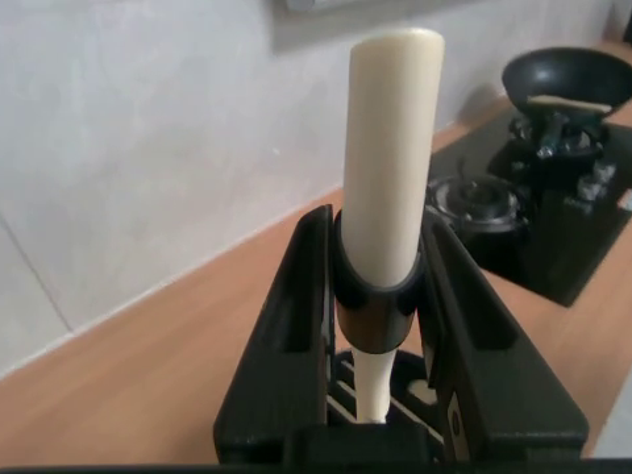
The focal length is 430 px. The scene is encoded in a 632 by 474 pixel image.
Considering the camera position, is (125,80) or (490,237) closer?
(125,80)

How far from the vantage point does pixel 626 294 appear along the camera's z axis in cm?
56.3

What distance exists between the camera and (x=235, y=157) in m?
0.709

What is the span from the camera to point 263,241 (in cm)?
76.9

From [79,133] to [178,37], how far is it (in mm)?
172

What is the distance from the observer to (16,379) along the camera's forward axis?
55.0cm

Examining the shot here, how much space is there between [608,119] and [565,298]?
64.8cm

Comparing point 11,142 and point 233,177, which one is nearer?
point 11,142

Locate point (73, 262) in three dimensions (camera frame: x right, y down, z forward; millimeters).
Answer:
(-320, 34, 580)

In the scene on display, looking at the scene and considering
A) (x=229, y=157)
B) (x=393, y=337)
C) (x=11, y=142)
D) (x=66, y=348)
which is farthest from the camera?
(x=229, y=157)

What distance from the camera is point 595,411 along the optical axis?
1.454ft

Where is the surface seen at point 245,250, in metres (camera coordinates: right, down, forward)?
(-0.121, 0.024, 0.747)

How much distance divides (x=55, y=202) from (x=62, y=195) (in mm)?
11

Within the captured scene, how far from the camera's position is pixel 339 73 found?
2.553 feet

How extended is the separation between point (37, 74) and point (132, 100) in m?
0.104

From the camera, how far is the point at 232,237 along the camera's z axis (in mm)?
769

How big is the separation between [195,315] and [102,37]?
14.38 inches

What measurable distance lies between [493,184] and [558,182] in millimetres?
125

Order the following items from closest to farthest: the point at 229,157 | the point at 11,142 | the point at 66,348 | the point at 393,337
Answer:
the point at 393,337 < the point at 11,142 < the point at 66,348 < the point at 229,157

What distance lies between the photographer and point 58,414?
1.655 ft

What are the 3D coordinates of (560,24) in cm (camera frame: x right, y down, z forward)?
(72.8, -63.5, 124.0)

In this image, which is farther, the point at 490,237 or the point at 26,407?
the point at 490,237

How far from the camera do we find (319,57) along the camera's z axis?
740 millimetres
